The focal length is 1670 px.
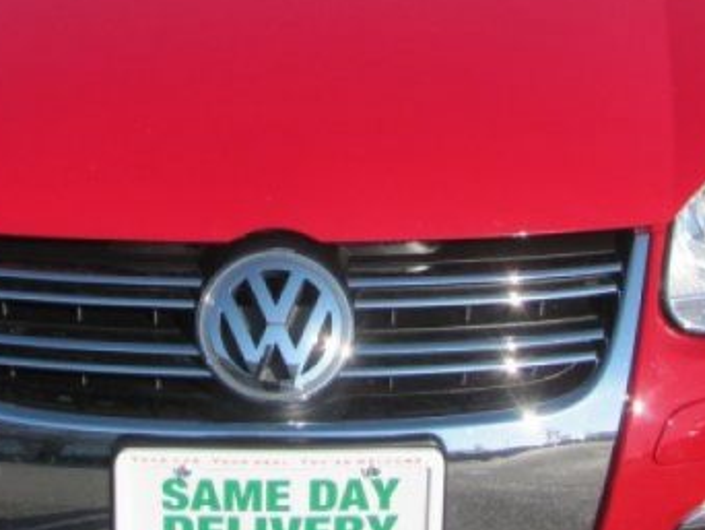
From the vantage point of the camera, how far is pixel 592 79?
2233 millimetres

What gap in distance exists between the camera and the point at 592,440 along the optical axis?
1.98m

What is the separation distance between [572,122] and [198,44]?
0.51 metres

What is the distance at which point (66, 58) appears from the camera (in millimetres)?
2212

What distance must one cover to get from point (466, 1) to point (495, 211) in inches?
19.9

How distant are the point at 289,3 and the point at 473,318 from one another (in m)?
0.60

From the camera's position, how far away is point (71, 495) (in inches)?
76.0

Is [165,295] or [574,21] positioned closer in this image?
[165,295]

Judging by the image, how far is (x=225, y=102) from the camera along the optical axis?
83.7 inches

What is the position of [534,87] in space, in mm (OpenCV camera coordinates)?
(239, -233, 2200)

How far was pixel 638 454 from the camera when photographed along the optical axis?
1.99m

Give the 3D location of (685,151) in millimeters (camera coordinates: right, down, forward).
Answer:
(419, -144, 2123)

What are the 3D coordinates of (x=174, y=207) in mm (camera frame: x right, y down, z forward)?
(-212, -68, 1976)

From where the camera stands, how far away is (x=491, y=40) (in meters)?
2.30

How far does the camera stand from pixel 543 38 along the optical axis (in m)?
2.32

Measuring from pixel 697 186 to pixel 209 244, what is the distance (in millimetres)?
611

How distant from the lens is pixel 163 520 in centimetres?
195

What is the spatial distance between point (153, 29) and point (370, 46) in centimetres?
30

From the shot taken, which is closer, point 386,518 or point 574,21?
point 386,518

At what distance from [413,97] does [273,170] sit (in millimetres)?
242
